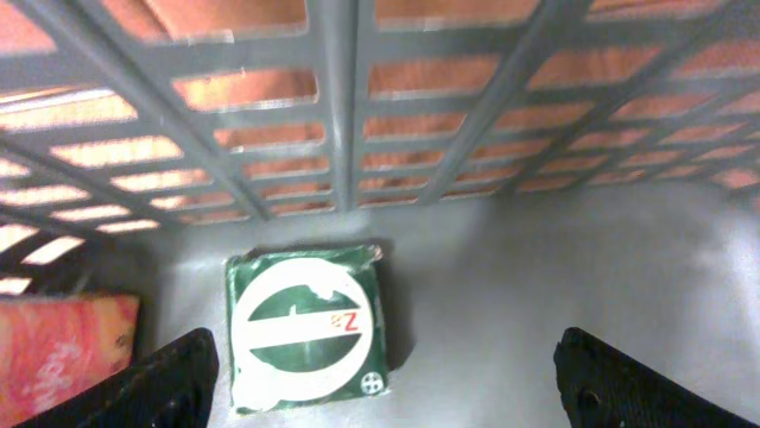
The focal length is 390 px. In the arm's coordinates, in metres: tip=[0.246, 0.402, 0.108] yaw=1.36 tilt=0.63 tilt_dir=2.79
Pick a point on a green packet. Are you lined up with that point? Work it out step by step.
Green packet: at (304, 310)
Spot straight below the gripper: (364, 323)
Gap right in the picture ~ -0.025 m
Gap up in the picture ~ 0.005 m
Picture right, in the arm's axes = (cos(yaw), sin(yaw)) = (cos(1.36), sin(1.36)) = (0.209, 0.978)
Picture up, in the arm's axes = (-sin(yaw), cos(yaw)) = (-0.978, 0.209)
Move = gap right * picture right + gap up * picture up = -0.025 * (0.209, 0.978) + 0.005 * (-0.978, 0.209) = (-0.010, -0.023) m
New position = tip + move = (0.246, 0.402) + (-0.010, -0.023) = (0.236, 0.379) m
Length of the move = sqrt((-0.010)**2 + (-0.023)**2) = 0.025 m
Lined up (within 0.02 m)? 0.025 >= 0.02, so no
